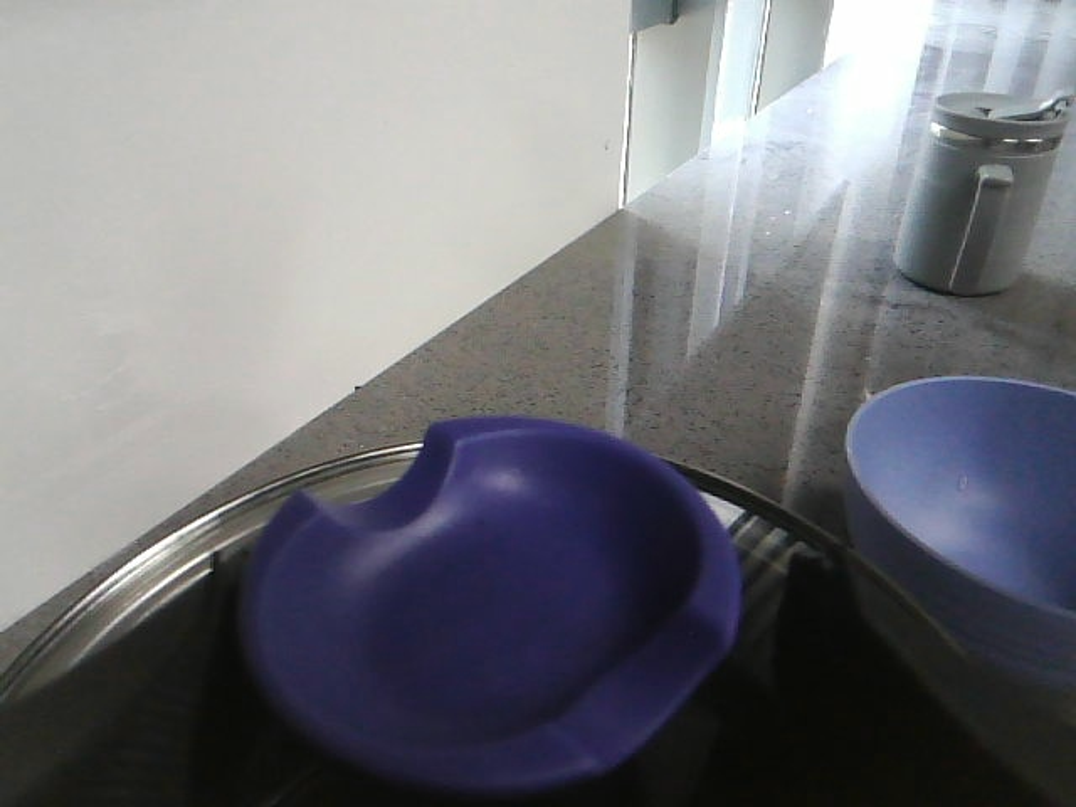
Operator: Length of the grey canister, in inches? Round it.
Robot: About 6 inches.
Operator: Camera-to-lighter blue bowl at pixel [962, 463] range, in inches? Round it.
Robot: 15 inches or so.
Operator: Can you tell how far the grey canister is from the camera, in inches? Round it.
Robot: Roughly 21 inches from the viewpoint.
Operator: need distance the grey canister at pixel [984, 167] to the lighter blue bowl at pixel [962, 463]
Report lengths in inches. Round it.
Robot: The distance is about 10 inches.
